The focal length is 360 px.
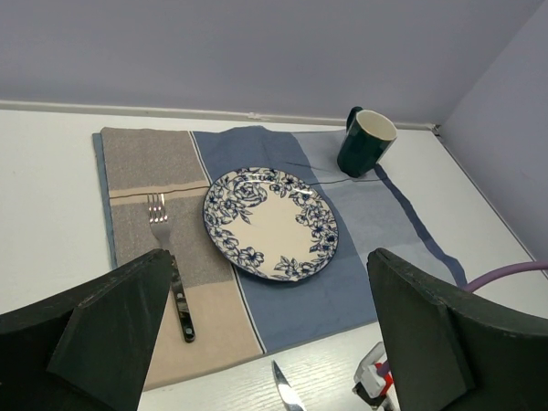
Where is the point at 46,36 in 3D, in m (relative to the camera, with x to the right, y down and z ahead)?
(-0.330, -0.246, 0.528)

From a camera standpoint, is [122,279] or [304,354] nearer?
[122,279]

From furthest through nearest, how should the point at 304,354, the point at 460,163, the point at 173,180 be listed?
the point at 460,163
the point at 173,180
the point at 304,354

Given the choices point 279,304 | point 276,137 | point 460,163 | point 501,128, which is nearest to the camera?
point 279,304

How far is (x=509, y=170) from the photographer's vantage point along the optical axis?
812 mm

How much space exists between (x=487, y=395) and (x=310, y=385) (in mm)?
405

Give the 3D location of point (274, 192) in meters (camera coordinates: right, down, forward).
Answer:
(0.001, -0.022, 0.603)

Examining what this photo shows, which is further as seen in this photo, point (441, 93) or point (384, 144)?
point (441, 93)

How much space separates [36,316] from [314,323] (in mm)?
432

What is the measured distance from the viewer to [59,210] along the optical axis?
0.473 metres

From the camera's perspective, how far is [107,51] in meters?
0.570

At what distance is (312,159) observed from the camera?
0.691m

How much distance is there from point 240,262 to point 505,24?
0.761 m

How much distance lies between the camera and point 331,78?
0.738 m

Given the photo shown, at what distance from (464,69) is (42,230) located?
2.946 ft

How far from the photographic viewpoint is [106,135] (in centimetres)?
57.5

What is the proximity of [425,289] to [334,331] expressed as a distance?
413 mm

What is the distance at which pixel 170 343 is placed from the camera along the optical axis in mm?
406

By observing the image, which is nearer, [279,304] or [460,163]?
[279,304]

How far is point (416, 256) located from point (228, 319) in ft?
1.154

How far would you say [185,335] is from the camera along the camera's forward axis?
41.4 cm

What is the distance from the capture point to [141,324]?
4.67 inches

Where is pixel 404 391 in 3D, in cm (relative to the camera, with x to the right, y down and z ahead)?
(4.0, 5.7, 10.7)
